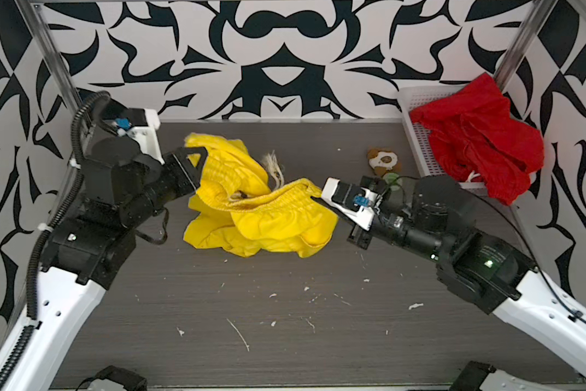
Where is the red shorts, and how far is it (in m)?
(473, 130), 1.072 m
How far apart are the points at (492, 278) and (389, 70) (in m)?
0.80
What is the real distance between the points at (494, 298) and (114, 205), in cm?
45.8
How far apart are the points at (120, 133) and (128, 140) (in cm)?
6.1
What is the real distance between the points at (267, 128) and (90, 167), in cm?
81.7
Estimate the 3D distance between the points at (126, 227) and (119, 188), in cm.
5.0
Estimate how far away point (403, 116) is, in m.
1.13
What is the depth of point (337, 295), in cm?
90.8
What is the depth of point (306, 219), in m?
0.70
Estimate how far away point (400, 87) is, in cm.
120.6
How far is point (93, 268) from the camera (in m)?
0.45
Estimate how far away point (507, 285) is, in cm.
47.6
